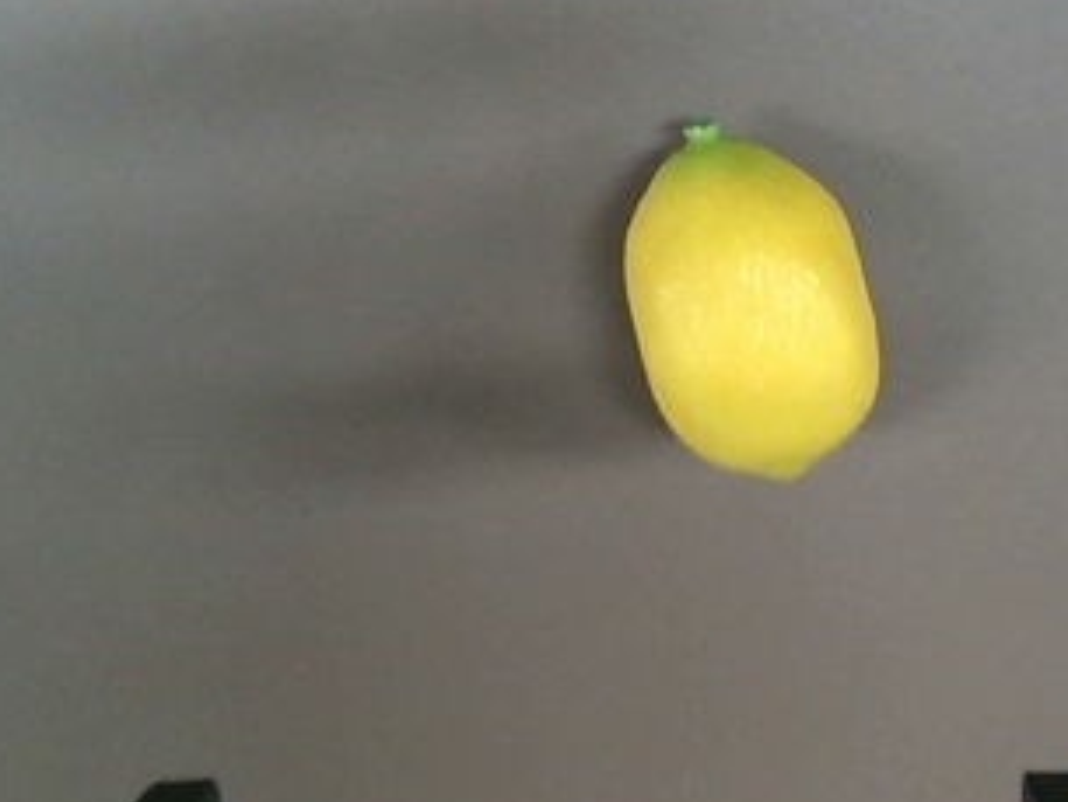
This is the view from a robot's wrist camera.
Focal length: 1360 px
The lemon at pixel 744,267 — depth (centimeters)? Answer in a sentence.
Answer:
Relative to the camera, the lemon at pixel 744,267 sits at a depth of 32cm.
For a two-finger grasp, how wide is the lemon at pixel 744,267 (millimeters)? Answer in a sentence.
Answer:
In reality, the lemon at pixel 744,267 is 57mm wide.
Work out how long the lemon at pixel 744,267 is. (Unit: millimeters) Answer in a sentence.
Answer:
The overall length of the lemon at pixel 744,267 works out to 92mm.
